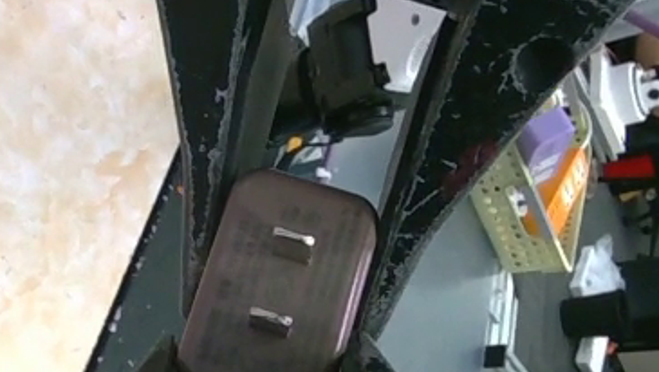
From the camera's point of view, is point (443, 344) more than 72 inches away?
nope
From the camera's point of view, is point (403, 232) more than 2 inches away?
yep
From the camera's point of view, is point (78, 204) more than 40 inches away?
nope
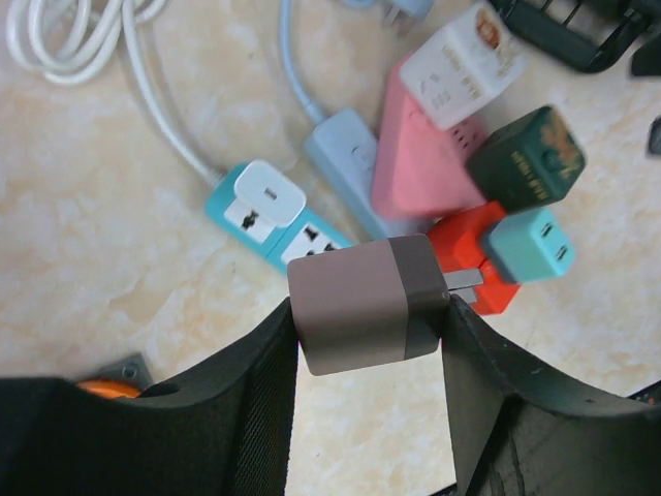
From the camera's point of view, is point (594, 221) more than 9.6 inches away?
yep
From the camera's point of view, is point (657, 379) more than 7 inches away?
yep
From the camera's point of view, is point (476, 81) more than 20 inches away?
nope
